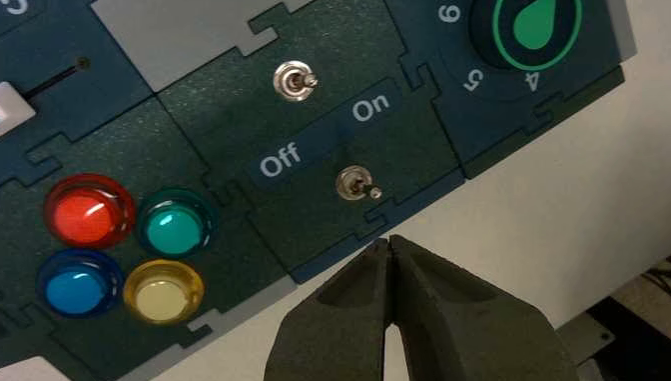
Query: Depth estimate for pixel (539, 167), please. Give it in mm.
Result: That's 320 mm.
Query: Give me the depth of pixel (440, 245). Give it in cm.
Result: Estimated at 32.6 cm.
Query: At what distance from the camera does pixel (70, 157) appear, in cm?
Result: The depth is 17.6 cm.
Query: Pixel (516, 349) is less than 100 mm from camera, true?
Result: yep
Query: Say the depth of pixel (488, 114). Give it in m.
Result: 0.207 m, roughly.
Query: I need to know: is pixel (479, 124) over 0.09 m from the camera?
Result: yep
